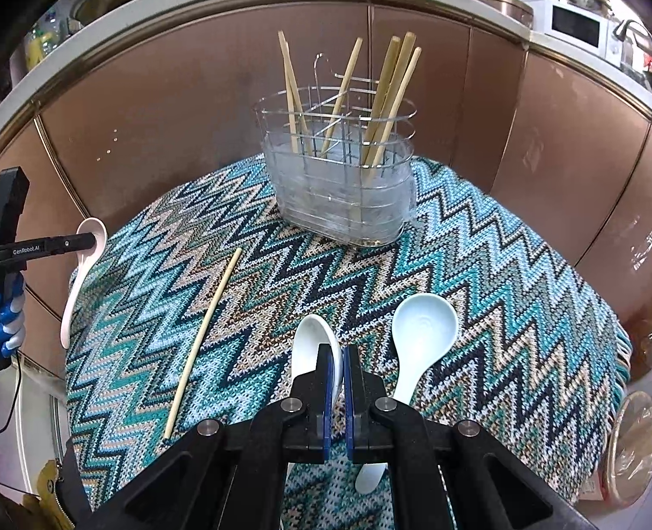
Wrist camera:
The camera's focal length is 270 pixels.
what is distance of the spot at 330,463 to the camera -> It's 0.138 meters away.
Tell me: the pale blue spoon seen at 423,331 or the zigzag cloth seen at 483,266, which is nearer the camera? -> The pale blue spoon is closer to the camera.
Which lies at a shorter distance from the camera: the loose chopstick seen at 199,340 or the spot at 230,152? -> The loose chopstick seen at 199,340 is nearer the lens.
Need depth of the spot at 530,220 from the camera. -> Roughly 0.763 meters.
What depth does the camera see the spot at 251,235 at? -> Its depth is about 0.285 meters.
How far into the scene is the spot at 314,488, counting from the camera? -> Maybe 0.127 meters.
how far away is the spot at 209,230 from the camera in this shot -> Somewhere near 0.299 meters.
